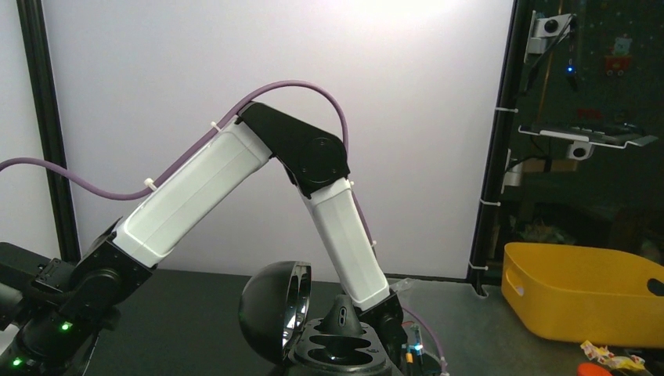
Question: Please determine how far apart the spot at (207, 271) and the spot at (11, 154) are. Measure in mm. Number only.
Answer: 477

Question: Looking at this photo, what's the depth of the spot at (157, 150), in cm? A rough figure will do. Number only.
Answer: 80

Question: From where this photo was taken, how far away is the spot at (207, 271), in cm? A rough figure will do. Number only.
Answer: 87

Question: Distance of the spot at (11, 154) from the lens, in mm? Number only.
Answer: 704

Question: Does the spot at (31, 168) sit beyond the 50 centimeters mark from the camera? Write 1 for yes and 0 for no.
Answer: 1

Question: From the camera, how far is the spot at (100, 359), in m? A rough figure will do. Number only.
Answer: 0.53

